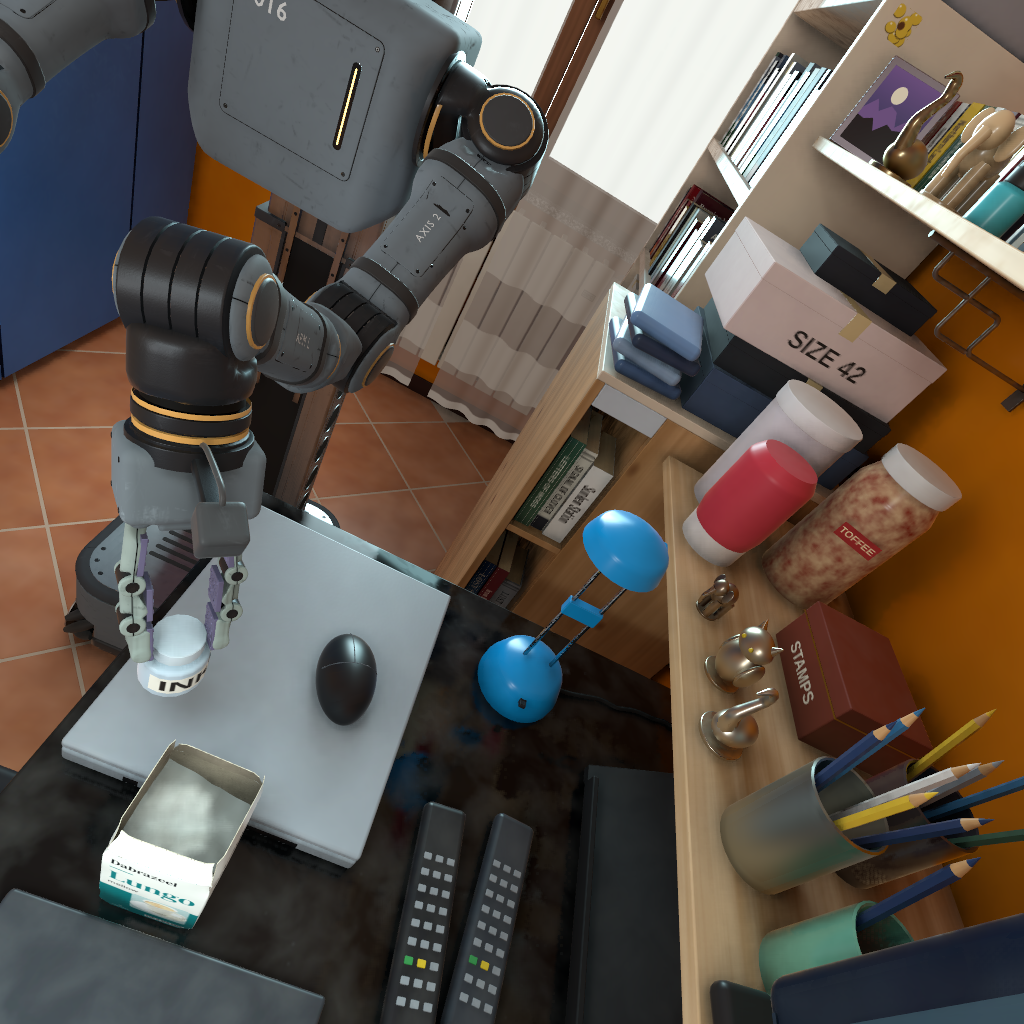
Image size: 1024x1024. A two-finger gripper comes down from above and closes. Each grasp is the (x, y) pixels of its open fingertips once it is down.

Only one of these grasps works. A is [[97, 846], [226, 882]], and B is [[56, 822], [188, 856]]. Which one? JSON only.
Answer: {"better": "A", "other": "finger_hits_object"}

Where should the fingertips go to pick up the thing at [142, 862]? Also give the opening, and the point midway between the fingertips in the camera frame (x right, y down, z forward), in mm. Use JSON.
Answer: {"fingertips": [[89, 861], [234, 868]], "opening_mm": 88, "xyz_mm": [-233, 237, 408]}

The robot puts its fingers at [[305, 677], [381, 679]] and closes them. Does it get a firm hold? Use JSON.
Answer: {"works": true}

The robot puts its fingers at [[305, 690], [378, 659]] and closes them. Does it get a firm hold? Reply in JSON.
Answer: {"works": true}

